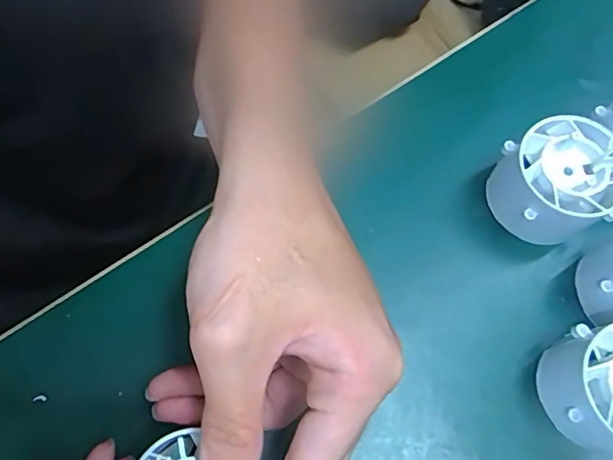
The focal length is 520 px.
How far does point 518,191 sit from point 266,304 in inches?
5.49

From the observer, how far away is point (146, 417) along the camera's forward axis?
0.720 feet

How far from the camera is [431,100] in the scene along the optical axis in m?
0.313

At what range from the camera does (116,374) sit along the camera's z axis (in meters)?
0.225

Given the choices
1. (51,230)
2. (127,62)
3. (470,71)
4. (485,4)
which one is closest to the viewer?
(127,62)

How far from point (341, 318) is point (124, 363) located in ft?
0.377

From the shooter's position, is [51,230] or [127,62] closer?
[127,62]

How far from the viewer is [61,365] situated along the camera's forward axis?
22.5 cm

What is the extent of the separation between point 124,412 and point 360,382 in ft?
0.375

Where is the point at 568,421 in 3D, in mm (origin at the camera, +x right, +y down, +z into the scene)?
(105, 78, 219)

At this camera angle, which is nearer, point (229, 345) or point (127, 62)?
point (229, 345)

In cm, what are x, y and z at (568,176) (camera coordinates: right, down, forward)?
(11.6, -2.4, 24.4)

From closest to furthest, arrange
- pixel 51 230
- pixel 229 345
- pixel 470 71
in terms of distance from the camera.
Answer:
pixel 229 345 → pixel 51 230 → pixel 470 71

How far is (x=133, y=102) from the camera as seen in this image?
0.733 ft

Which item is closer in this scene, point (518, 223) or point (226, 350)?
point (226, 350)

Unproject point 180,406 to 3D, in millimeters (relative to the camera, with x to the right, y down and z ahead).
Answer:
(-49, 68, 196)

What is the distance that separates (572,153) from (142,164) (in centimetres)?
19.9

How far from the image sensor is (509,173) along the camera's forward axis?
0.816ft

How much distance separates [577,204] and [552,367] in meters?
0.072

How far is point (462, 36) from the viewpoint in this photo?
2.438ft

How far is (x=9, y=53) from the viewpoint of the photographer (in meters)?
0.169

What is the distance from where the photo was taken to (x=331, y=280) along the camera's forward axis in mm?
172

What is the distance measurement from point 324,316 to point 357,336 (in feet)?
0.040
